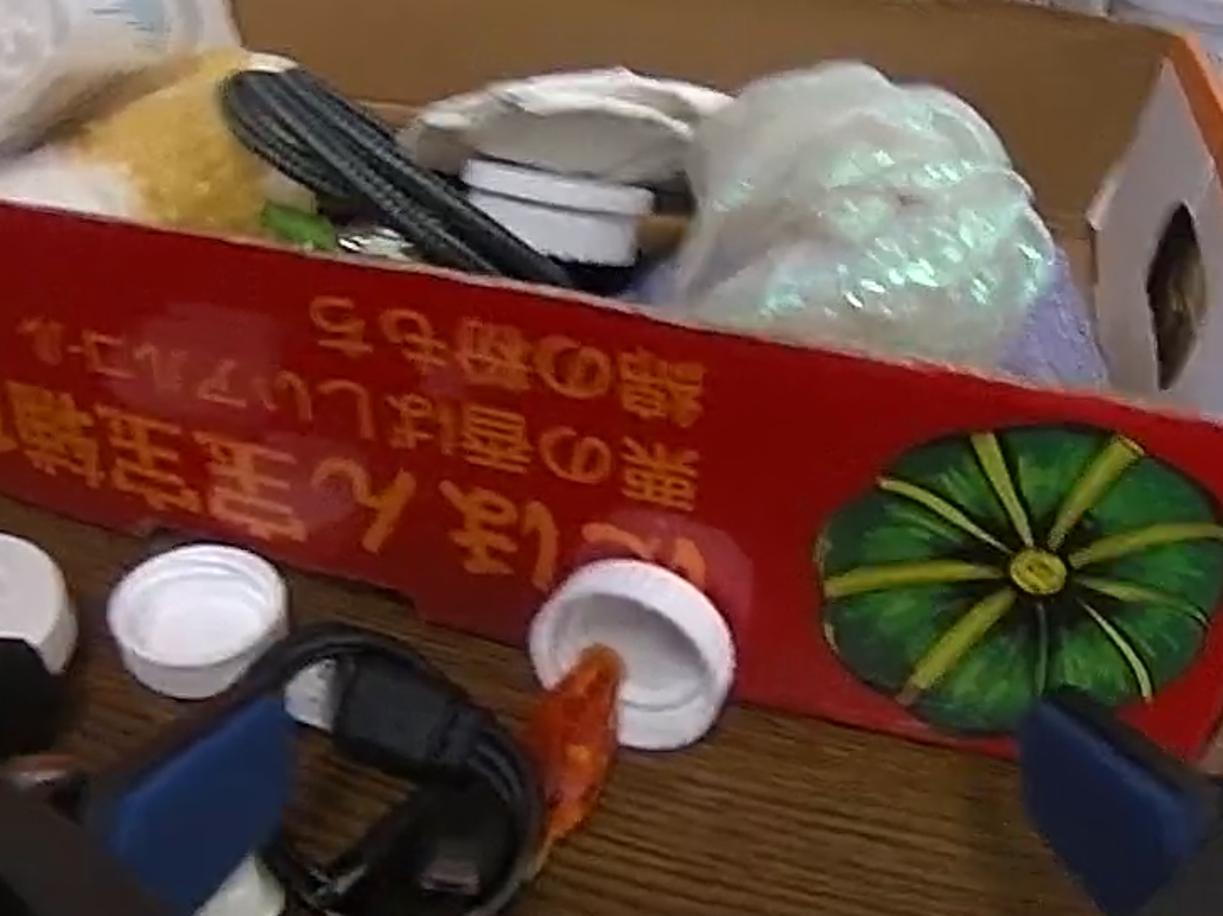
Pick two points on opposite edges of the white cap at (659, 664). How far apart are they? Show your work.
Real size ≈ 3.0 cm
Edges: (556, 590), (721, 710)
Apparent size = √((721 − 556)² + (710 − 590)²) = 204 px
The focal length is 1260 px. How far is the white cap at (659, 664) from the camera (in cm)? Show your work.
Distance from the camera = focal length × real size ÷ apparent size = 1260 × 3.0 ÷ 204 = 18.5 cm
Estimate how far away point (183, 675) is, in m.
0.188
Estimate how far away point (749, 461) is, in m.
0.172
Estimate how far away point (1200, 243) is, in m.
0.252
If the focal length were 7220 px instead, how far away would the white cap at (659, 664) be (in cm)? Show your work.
Distance from the camera = focal length × real size ÷ apparent size = 7220 × 3.0 ÷ 204 = 106.2 cm
